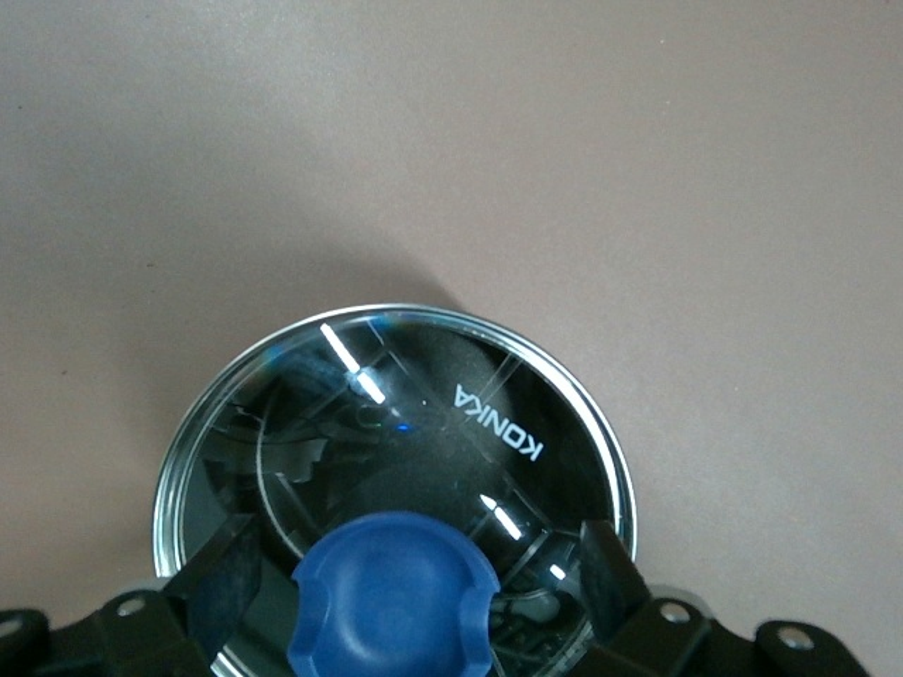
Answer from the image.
* **TCP lateral offset to the blue knob located at (x=394, y=597):** 6 mm left
* **required vertical TCP shift to the blue knob located at (x=394, y=597), wrist frame:** 4 mm down
